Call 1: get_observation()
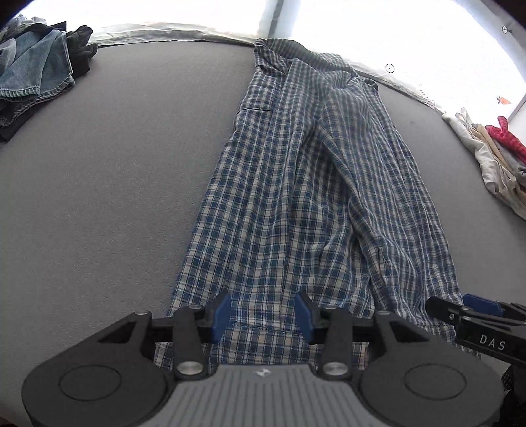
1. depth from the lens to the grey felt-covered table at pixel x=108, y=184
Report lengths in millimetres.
200 millimetres
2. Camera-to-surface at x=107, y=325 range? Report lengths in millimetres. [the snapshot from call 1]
143 millimetres
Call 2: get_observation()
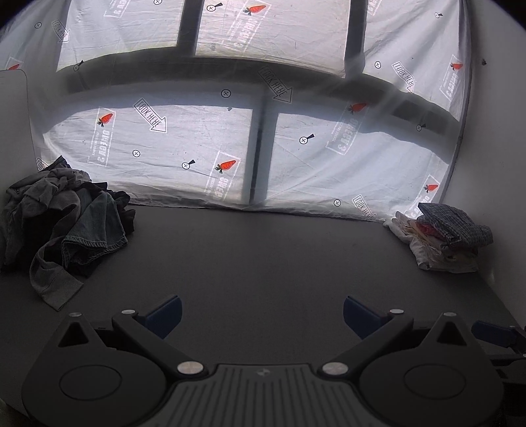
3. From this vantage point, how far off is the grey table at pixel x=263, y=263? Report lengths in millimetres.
624 millimetres
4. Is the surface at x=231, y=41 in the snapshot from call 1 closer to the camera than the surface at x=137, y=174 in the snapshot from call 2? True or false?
True
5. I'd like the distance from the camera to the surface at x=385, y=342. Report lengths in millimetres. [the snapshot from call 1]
68 millimetres
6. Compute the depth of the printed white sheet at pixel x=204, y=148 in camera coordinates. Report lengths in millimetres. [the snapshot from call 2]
770 millimetres
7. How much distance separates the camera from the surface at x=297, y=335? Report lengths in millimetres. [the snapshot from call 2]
435 millimetres
